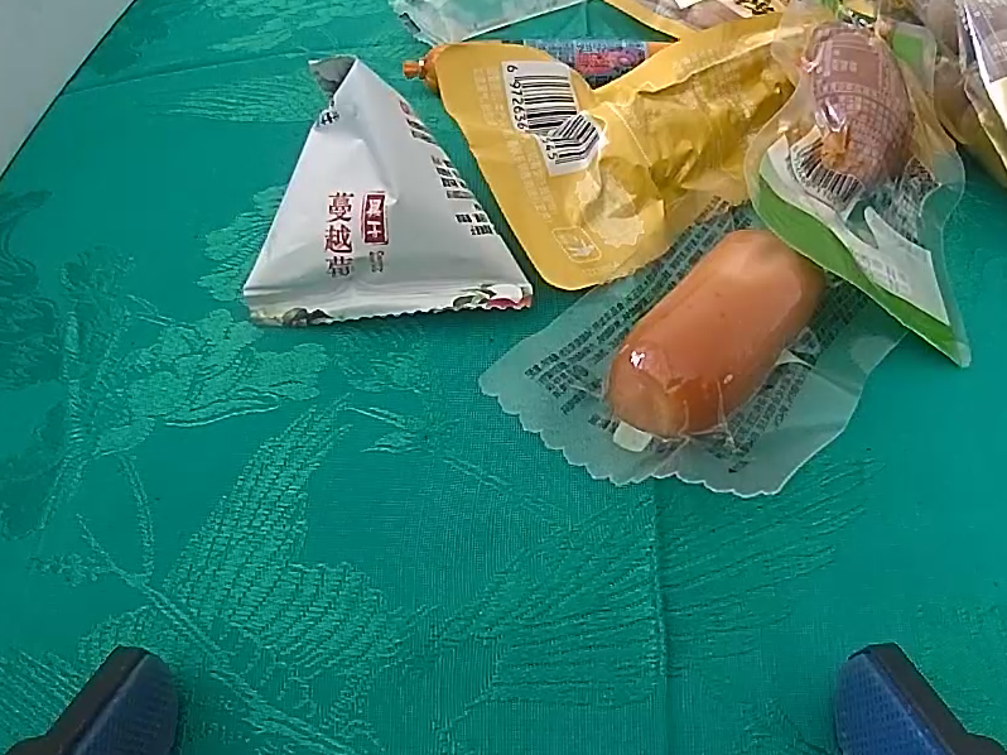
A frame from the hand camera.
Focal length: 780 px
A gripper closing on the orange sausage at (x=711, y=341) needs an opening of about 2.3 cm.
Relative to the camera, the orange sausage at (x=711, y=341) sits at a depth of 13.3 cm.
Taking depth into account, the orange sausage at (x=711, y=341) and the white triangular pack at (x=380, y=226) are 6.5 cm apart.
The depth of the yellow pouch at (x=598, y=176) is 16.7 cm.
